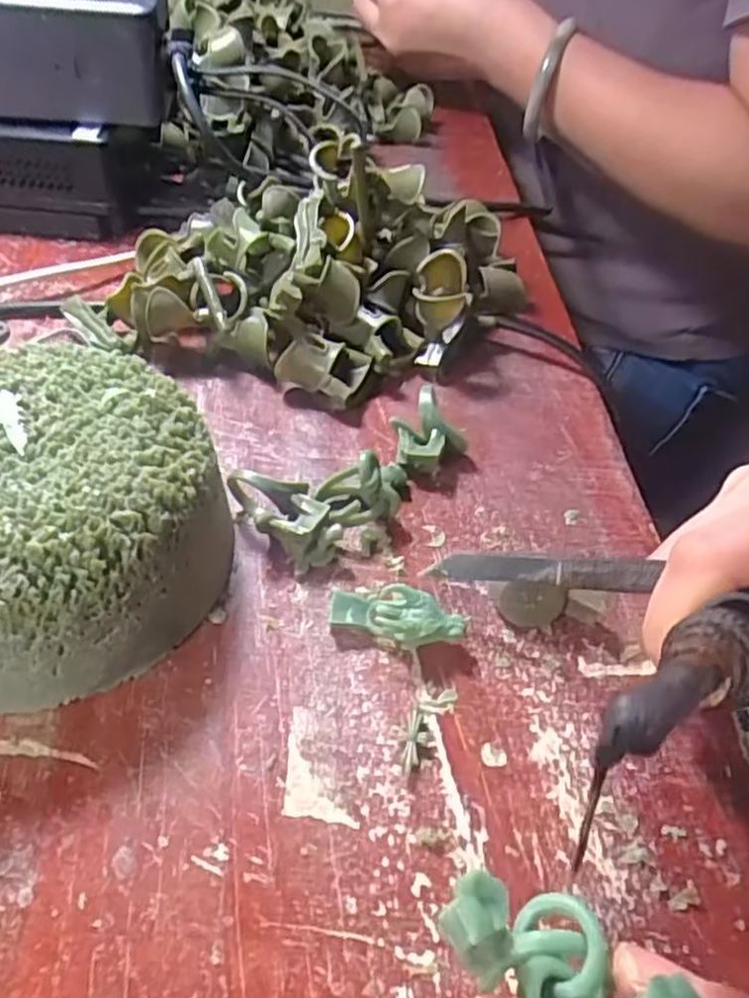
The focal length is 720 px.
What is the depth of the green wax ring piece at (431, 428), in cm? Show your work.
Opposite edges: (421, 387), (464, 457)
True size ≈ 3.0 cm
Size in the image = √((464 − 421)² + (457 − 387)²) = 82 px
Distance = focal length × true size / size in the image = 720 × 3.0 / 82 = 26.3 cm
